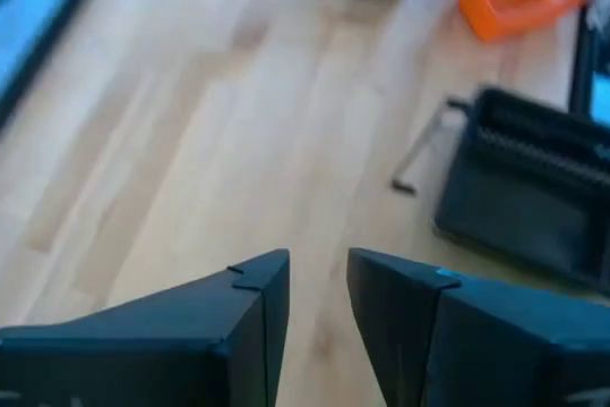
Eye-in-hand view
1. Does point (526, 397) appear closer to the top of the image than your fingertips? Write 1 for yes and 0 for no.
0
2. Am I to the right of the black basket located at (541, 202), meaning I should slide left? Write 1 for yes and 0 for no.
0
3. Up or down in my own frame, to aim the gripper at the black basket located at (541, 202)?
down
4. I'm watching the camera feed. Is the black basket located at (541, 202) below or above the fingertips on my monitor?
above
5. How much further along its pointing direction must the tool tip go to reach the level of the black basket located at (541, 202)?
20.3 cm
